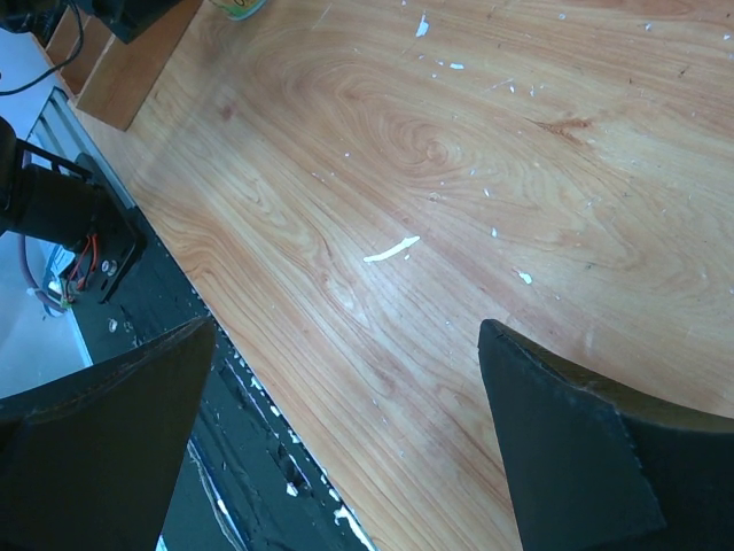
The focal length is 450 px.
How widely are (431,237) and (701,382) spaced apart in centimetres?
12.3

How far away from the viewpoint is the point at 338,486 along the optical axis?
0.719ft

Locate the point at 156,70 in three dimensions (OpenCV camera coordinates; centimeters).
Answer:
(-20.6, -20.1, 43.9)

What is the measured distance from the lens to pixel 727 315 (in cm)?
15.2

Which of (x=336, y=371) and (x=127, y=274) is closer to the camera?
(x=336, y=371)

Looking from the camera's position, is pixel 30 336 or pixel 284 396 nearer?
pixel 284 396

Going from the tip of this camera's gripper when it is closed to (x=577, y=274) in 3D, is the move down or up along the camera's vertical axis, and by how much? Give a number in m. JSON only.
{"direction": "up", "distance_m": 0.019}

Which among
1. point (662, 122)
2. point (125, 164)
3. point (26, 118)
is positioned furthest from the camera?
point (26, 118)

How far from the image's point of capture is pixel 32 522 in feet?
0.235

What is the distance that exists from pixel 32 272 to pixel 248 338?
355mm

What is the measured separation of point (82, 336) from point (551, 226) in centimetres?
39.4

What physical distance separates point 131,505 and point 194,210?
0.920ft

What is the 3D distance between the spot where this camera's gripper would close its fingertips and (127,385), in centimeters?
6.9

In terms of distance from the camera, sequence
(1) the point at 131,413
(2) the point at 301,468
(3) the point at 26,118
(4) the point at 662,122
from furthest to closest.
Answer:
(3) the point at 26,118
(2) the point at 301,468
(4) the point at 662,122
(1) the point at 131,413

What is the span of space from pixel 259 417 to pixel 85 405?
0.612ft

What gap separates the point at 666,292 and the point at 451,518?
12.4 centimetres

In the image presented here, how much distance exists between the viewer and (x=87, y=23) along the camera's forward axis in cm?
45.5

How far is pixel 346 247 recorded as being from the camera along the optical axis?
253 millimetres

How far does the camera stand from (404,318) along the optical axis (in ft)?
0.727

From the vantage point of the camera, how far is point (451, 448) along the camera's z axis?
19.3 centimetres

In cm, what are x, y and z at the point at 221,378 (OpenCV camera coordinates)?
(-9.1, 6.7, 28.5)

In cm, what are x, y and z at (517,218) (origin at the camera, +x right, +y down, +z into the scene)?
(7.0, -2.4, 20.2)

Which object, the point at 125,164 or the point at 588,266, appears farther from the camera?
the point at 125,164

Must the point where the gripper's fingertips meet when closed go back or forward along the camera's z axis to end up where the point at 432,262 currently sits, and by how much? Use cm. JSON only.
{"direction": "forward", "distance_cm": 7.1}

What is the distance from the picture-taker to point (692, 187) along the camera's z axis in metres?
0.167

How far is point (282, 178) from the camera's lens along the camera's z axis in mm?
298

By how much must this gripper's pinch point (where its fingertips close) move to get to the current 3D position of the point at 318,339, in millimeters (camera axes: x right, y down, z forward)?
(-19, 17, 99)
